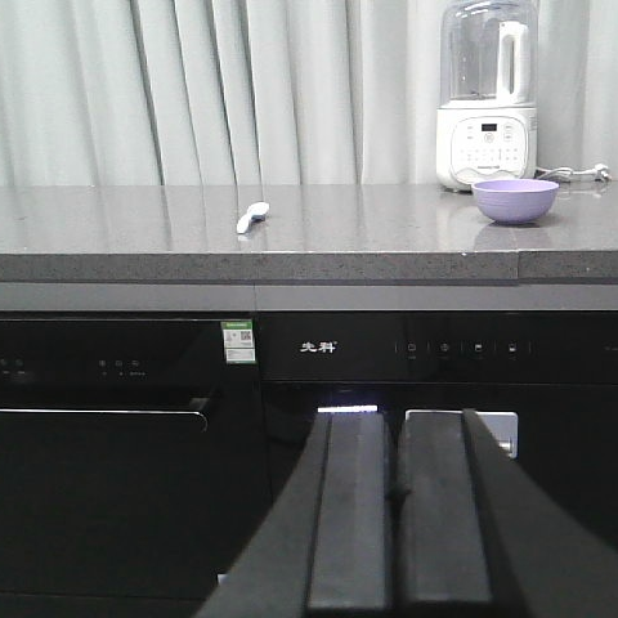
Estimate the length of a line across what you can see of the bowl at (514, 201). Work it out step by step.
Real size ≈ 11.3 cm
Opposite edges: (477, 201), (552, 201)
Size in pixels = 552 - 477 = 75 px
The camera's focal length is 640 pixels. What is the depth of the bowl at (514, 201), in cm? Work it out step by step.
Depth = focal length × real size / size in pixels = 640 × 11.3 / 75 = 96.4 cm
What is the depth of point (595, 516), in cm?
97.0
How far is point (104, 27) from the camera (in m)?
1.428
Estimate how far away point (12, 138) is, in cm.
154.5
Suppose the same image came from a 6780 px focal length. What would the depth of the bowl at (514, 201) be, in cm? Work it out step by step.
Depth = focal length × real size / size in pixels = 6780 × 11.3 / 75 = 1021.5 cm
